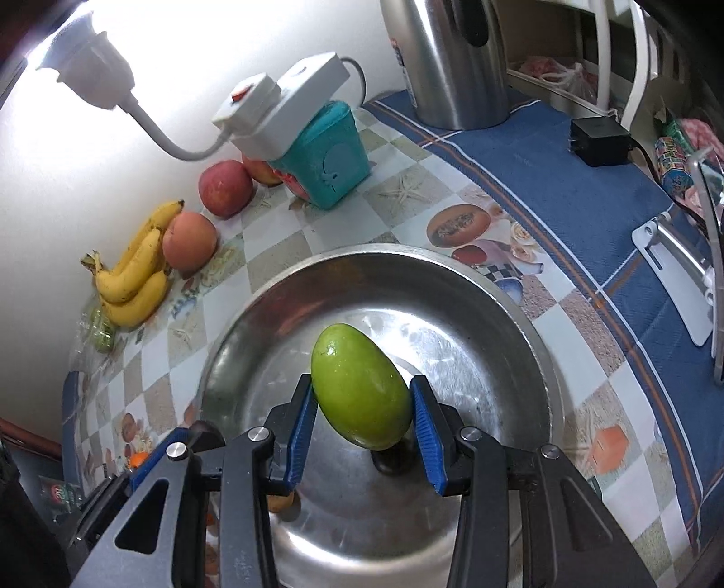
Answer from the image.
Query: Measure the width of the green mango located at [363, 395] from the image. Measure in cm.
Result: 3.4 cm
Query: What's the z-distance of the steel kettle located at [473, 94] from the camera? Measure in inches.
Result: 8.6 in
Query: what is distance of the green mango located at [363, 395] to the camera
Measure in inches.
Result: 3.9 in
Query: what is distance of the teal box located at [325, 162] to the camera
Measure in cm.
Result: 21.7 cm
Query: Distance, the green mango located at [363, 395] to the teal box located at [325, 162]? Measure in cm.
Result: 20.3 cm
